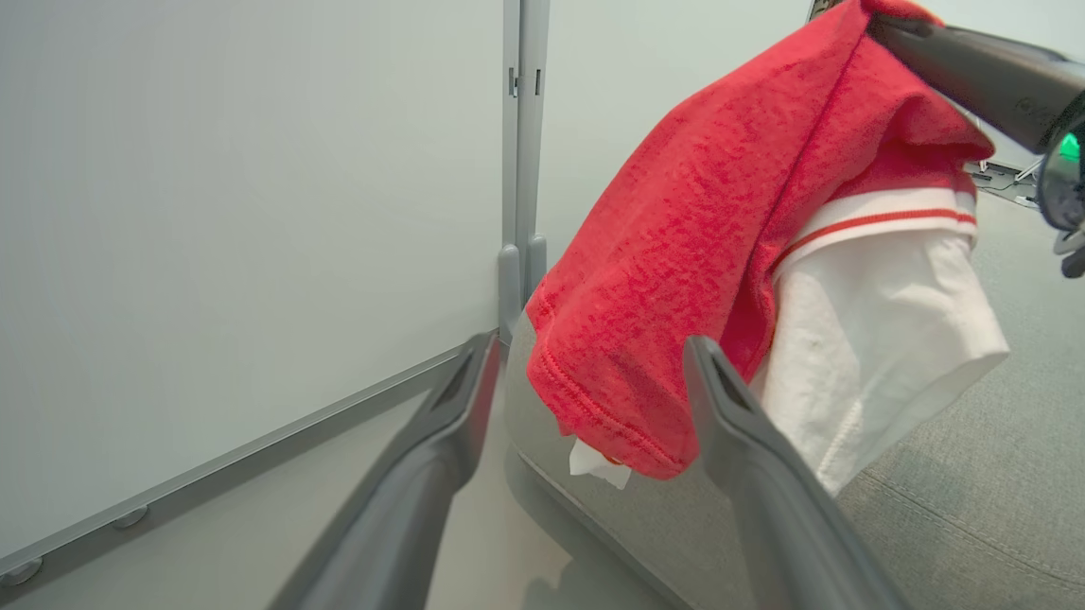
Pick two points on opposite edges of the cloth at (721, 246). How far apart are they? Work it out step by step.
Real size: about 19.1 cm
Endpoints: (551, 409), (908, 70)
Size in the image = sqrt((908 - 551)^2 + (409 - 70)^2) = 492 px
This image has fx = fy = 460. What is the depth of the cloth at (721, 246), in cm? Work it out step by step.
Distance = focal length * real size / size in the image = 460 * 19.1 / 492 = 17.9 cm
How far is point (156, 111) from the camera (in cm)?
38.8
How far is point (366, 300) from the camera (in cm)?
63.0
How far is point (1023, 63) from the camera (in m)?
0.14
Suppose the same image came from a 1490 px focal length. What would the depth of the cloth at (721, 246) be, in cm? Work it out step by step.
Distance = focal length * real size / size in the image = 1490 * 19.1 / 492 = 57.8 cm
